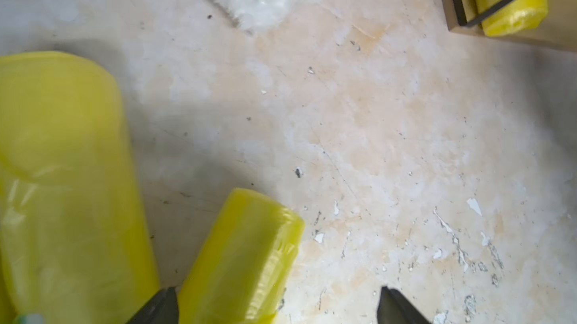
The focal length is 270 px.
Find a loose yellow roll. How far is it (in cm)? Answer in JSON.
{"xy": [236, 266], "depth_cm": 12.9}
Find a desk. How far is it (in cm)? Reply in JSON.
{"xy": [410, 159], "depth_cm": 23.5}
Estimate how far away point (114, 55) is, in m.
0.173
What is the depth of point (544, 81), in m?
0.331
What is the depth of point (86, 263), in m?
0.112
